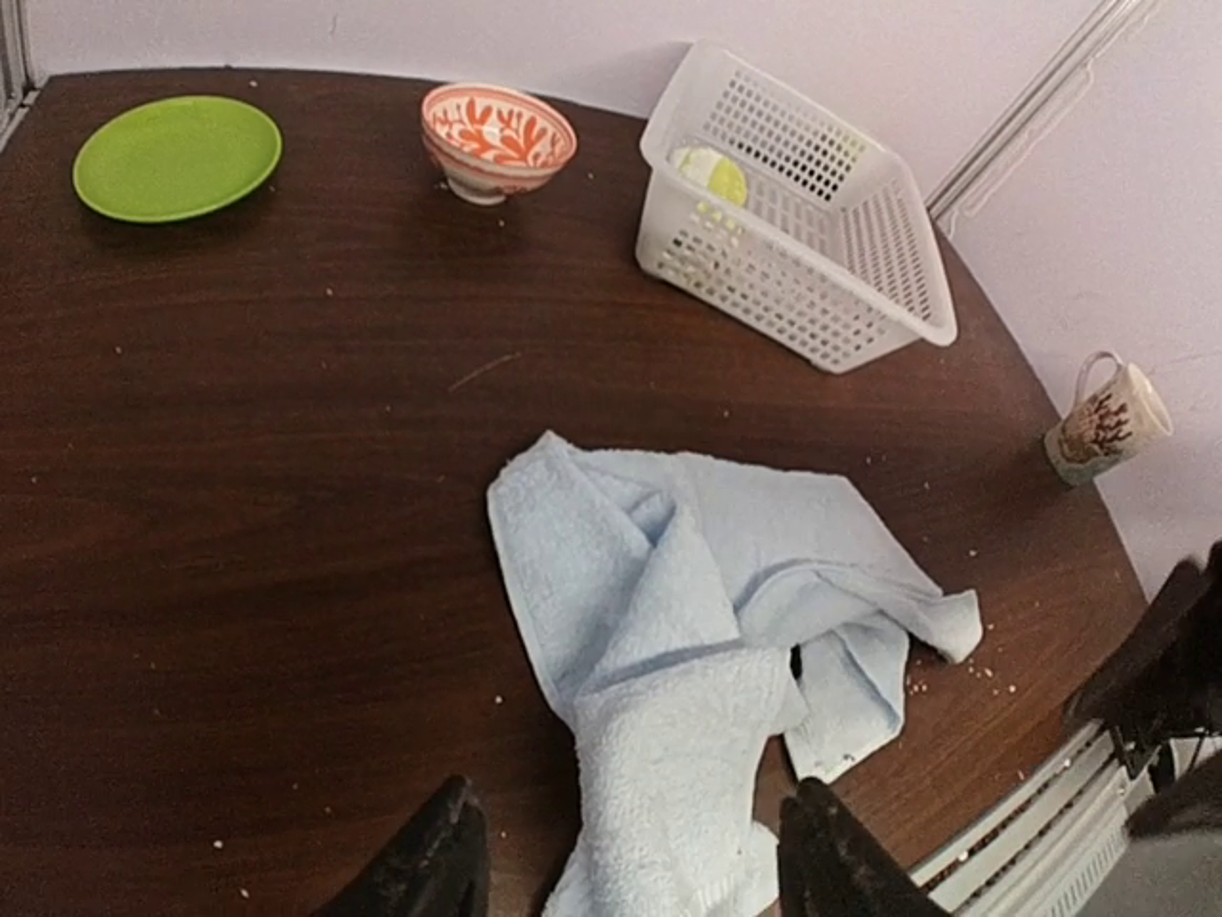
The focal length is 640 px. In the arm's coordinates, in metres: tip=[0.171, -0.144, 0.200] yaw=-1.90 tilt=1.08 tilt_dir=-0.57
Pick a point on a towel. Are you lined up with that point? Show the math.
Towel: pixel (669, 612)
Where the gripper would land if it went straight down: (448, 837)
Offset right in the picture ≈ 0.078 m
Offset up in the picture ≈ 0.101 m
Picture right, in the arm's axes = (cos(yaw), sin(yaw)) = (cos(-1.90), sin(-1.90)) = (-0.323, -0.946)
Picture up, in the arm's axes = (-sin(yaw), cos(yaw)) = (0.946, -0.323)
Move = offset right * picture right + offset up * picture up = 0.078 * (-0.323, -0.946) + 0.101 * (0.946, -0.323) = (0.070, -0.106) m
Target = tip + move = (0.171, -0.144) + (0.070, -0.106) = (0.241, -0.250) m
Distance to move = sqrt(0.070^2 + (-0.106)^2) = 0.127 m
Lined up (within 0.02 m)? 0.127 >= 0.02, so no
